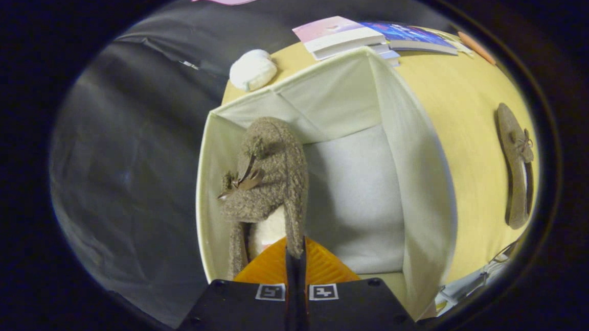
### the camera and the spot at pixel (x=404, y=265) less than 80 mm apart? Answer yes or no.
no

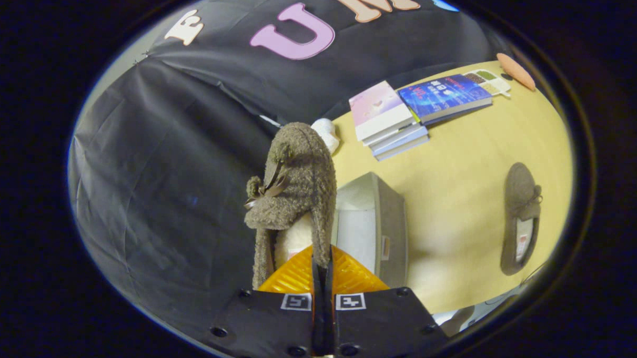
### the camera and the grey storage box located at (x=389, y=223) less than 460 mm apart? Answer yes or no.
yes

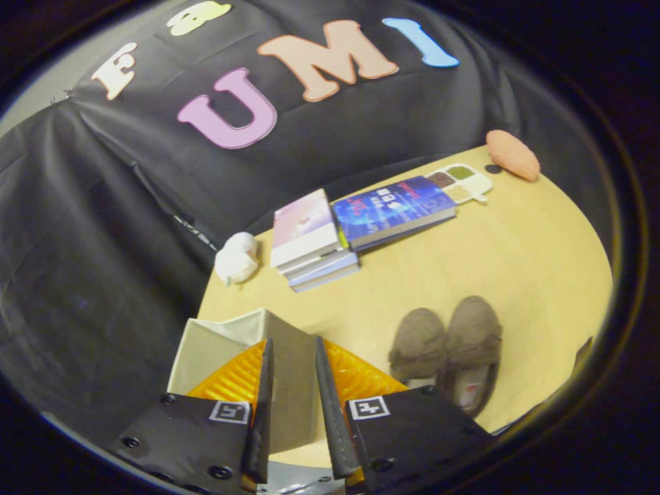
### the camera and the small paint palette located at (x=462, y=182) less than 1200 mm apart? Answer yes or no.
yes

